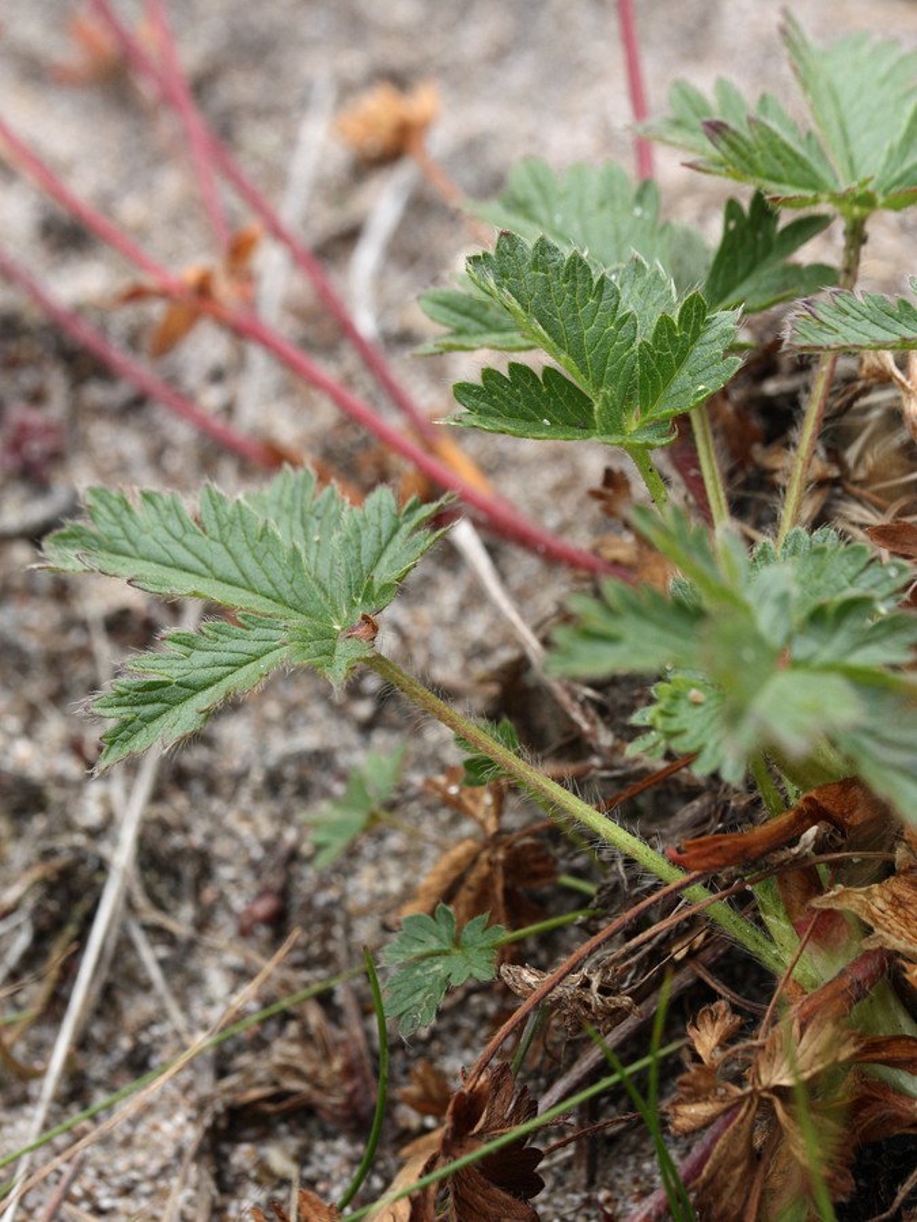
Width-wise, the dried brown leaf at <576, 995> comes in at 0.005 m.
In the real scene, the dried brown leaf at <576, 995> and the hairy stem at <579, 809> are separated by 0.013 m, point to point.
End to end, the serrated green leaf at <246, 575> spans about 0.030 m.
The camera sees the dried brown leaf at <576, 995> at a depth of 0.118 m.
The camera depth at the serrated green leaf at <246, 575> is 0.126 m.
